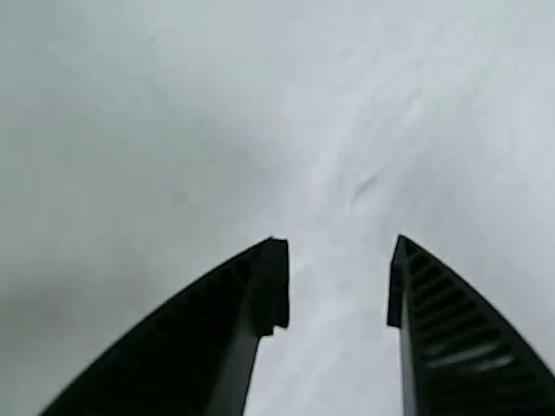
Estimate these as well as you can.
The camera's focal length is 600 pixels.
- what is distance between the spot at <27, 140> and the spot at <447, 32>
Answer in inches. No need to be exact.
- My estimate is 6 inches.
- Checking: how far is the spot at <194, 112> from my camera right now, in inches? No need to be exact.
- Looks like 8 inches.
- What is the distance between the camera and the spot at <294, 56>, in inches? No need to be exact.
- 8 inches or so.
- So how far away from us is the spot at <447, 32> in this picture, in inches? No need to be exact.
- I'd estimate 8 inches.
